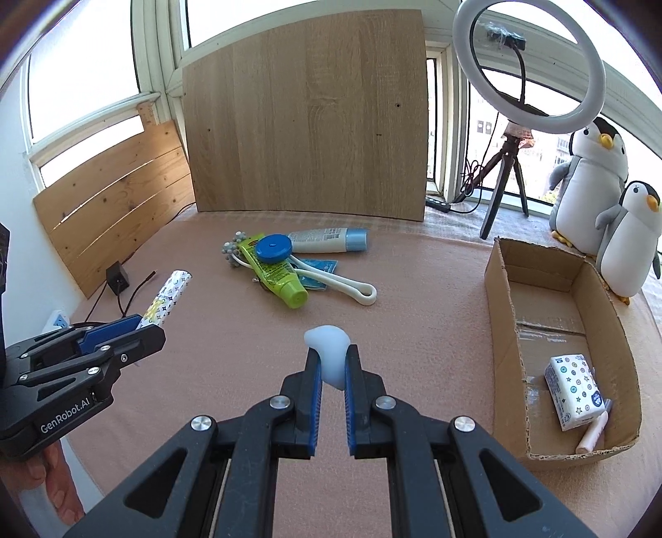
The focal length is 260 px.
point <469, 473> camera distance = 4.6 cm.
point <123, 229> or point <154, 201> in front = Point <123, 229>.
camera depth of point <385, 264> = 35.2 cm.
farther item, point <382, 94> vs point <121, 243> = Point <121, 243>.
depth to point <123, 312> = 32.9 cm.
